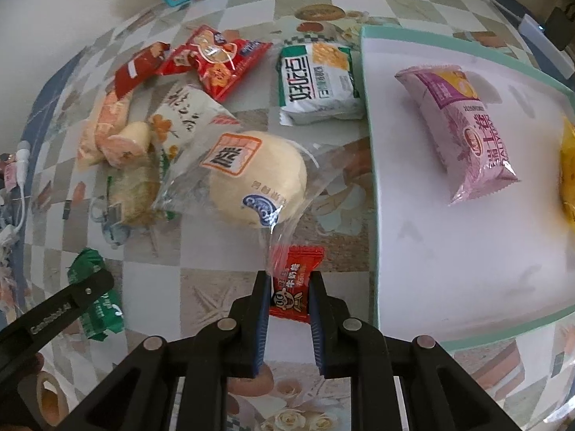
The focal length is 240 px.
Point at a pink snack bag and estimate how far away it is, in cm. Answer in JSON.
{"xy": [469, 145], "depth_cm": 10.8}
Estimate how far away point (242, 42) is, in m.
0.175
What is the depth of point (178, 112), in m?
0.173
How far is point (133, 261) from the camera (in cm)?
17.7
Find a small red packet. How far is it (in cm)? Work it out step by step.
Location: (289, 302)
Edges: (287, 318), (303, 246)
Span in pixels = √((303 − 287)² + (318 − 246)²) = 74 px
Real span ≈ 3.8 cm
Depth = focal length × real span ÷ span in pixels = 240 × 3.8 ÷ 74 = 12.3 cm
